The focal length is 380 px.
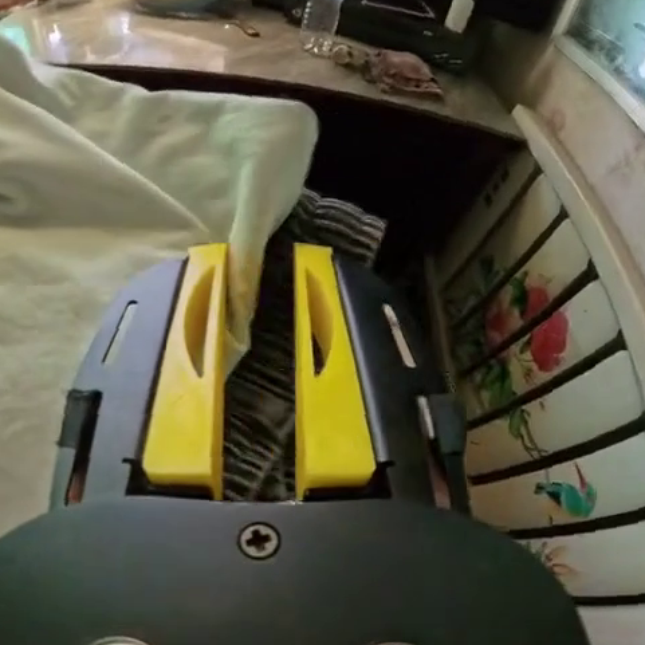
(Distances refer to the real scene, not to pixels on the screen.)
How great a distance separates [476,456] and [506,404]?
0.13m

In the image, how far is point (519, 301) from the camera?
0.66m

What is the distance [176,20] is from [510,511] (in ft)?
3.80

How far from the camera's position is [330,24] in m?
0.56

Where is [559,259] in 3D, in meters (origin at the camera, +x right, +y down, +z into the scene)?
(0.394, -0.085, 0.561)

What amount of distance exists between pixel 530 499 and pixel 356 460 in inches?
26.03

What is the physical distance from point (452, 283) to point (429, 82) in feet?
1.51

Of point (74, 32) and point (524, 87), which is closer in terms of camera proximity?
point (74, 32)

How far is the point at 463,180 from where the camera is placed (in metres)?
0.74

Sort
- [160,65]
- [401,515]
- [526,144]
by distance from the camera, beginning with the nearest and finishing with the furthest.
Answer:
[401,515]
[160,65]
[526,144]

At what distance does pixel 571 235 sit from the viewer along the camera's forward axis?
21.01 inches

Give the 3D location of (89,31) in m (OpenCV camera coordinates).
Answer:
(-0.464, -0.590, 0.517)

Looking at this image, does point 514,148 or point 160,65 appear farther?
point 514,148

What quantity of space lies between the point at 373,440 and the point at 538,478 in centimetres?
64.0

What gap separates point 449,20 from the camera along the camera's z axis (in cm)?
62.2

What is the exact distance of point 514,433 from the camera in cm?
63.0

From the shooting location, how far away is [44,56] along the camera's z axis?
449 millimetres

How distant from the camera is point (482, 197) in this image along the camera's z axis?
77.2 centimetres

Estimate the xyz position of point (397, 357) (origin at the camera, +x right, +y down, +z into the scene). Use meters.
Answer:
(0.017, 0.008, 0.087)

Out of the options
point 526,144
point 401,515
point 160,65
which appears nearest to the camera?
point 401,515

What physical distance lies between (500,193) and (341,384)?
0.78m

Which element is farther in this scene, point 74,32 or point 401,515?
point 74,32

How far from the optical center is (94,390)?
69 mm
